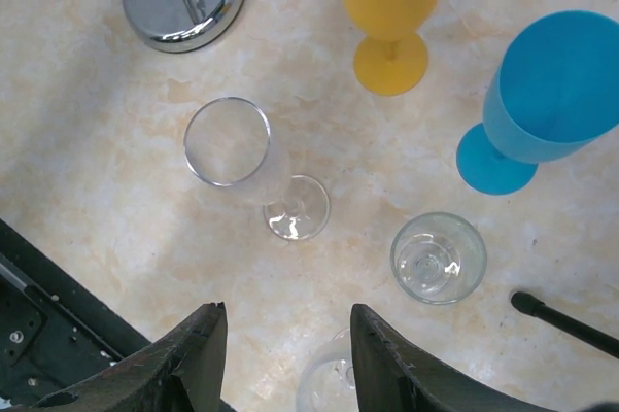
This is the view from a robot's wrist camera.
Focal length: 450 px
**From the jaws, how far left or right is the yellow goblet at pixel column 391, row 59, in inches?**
right by 4.0 inches

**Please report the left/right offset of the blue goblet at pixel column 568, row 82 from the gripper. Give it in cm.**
right by 19.6 centimeters

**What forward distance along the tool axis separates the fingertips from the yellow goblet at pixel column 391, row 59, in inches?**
14.1 inches

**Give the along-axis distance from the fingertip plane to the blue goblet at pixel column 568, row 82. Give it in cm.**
21.0 centimeters

